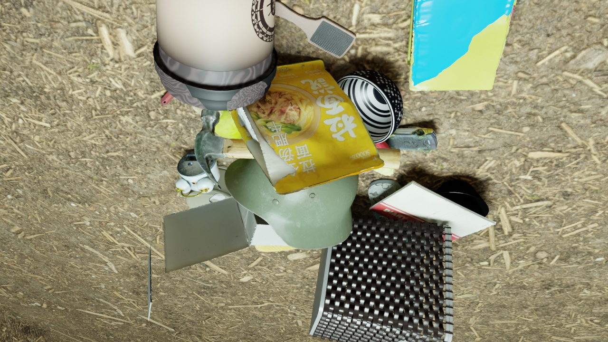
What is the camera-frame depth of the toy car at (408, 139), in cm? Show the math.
Edge pixels: (385, 141), (437, 145)
Physical size across the line of sight ~ 9.4 cm
Size in pixels = sqrt((437 - 385)**2 + (145 - 141)**2) = 52 px
Focal length ~ 440 px
Depth = focal length * physical size / size in pixels = 440 * 9.4 / 52 = 79.5 cm
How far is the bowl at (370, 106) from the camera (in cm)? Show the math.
Edge pixels: (350, 73), (389, 137)
Physical size across the line of sight ~ 12.1 cm
Size in pixels = sqrt((389 - 350)**2 + (137 - 73)**2) = 75 px
Depth = focal length * physical size / size in pixels = 440 * 12.1 / 75 = 71.0 cm
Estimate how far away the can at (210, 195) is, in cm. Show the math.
Edge pixels: (187, 205), (226, 167)
Physical size across the line of sight ~ 12.6 cm
Size in pixels = sqrt((226 - 187)**2 + (205 - 167)**2) = 54 px
Depth = focal length * physical size / size in pixels = 440 * 12.6 / 54 = 102.7 cm
